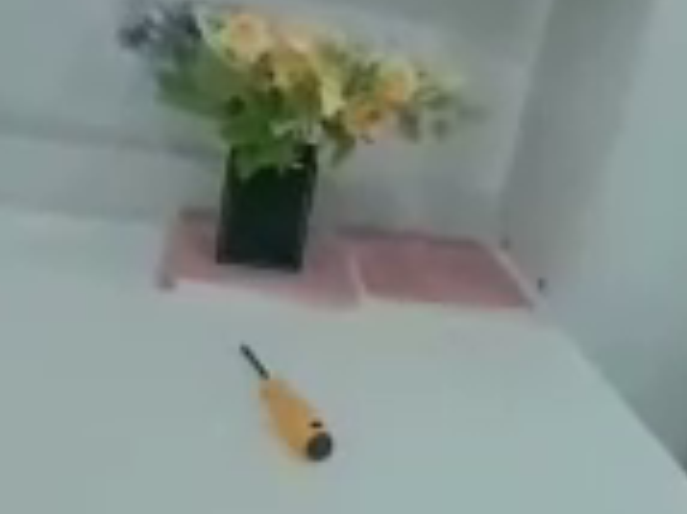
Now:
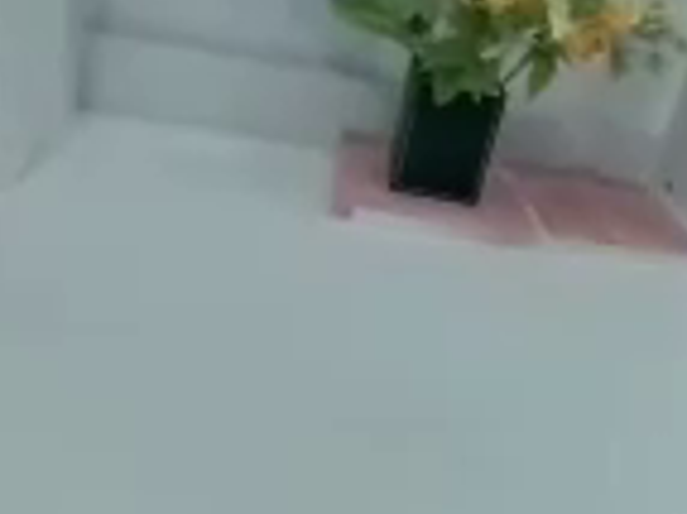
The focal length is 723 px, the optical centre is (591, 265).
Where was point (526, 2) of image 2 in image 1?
[307, 82]
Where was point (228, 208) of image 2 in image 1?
[61, 284]
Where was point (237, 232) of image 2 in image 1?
[66, 305]
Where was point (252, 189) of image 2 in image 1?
[87, 265]
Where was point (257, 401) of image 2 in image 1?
[54, 451]
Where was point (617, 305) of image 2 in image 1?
[424, 356]
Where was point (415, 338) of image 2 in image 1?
[212, 394]
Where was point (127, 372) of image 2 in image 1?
out of view
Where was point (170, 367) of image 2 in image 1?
out of view
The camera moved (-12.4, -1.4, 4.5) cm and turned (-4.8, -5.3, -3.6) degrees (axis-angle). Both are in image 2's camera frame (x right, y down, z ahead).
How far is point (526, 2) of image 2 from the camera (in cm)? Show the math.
In image 1: (307, 82)
Lens distortion: too large to triangulate
Depth ≈ 52.9 cm
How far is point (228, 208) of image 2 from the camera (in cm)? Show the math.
In image 1: (61, 284)
Lens distortion: too large to triangulate
Depth ≈ 59.0 cm
